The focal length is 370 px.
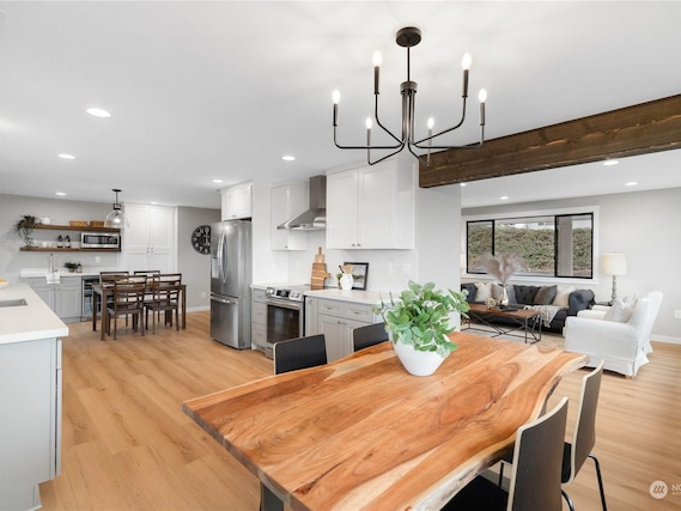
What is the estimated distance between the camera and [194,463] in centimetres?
231

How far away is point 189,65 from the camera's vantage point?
199 centimetres

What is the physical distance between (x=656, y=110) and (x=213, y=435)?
303 centimetres

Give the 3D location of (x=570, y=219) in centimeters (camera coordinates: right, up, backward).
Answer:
(412, 64, -639)

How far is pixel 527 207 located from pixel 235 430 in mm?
7130

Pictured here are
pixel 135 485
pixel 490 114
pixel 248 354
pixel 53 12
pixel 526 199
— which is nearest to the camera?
pixel 53 12

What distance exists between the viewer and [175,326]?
6.57 metres

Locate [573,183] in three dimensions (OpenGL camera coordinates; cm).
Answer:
(332, 102, -506)

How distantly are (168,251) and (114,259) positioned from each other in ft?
3.48

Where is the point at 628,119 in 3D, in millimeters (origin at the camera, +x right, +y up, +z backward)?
(1927, 910, -2366)

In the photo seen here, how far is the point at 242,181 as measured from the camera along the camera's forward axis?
5.21 m

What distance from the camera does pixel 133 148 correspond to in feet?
12.0

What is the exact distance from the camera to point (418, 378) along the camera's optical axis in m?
1.58

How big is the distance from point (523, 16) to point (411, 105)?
574mm

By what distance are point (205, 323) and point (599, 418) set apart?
6056 millimetres

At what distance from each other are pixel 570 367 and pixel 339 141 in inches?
96.1

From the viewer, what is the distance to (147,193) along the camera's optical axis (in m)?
6.42

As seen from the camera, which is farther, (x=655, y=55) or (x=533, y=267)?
(x=533, y=267)

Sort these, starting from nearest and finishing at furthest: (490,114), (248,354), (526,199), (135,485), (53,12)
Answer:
(53,12) < (135,485) < (490,114) < (248,354) < (526,199)

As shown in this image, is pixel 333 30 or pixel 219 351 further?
pixel 219 351

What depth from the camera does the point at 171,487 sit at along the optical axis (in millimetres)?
2082

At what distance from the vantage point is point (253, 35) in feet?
5.58

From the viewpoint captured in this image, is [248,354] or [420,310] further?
[248,354]
